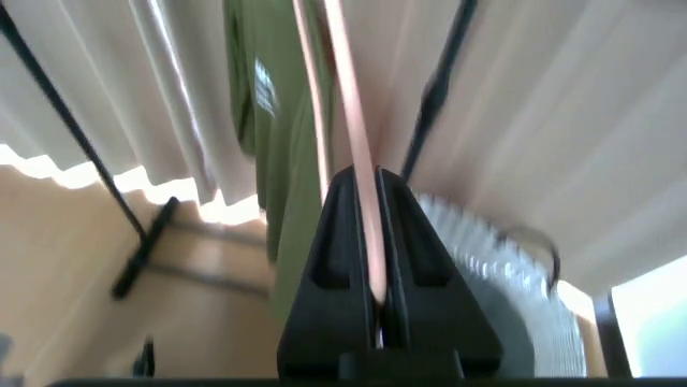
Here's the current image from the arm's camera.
Prompt: Farther one, the spot at [522, 31] or the spot at [633, 276]?
Response: the spot at [633, 276]

Prompt: Camera distance of the spot at [254, 367]?
Response: 1037 mm

Prompt: In the actual world, the spot at [633, 276] is how far from the spot at [558, 180]?
Response: 496 mm

Prompt: Find the depth of the spot at [558, 180].
Response: 902 mm

Prompt: does the spot at [50, 323] sit closer to the lens than the spot at [514, 102] does
Response: no

Prompt: Depth reading at the spot at [59, 280]?
Response: 1141 mm

Prompt: Please compute the straight-line distance between the spot at [254, 367] and the spot at [522, 31].
Response: 1077 mm

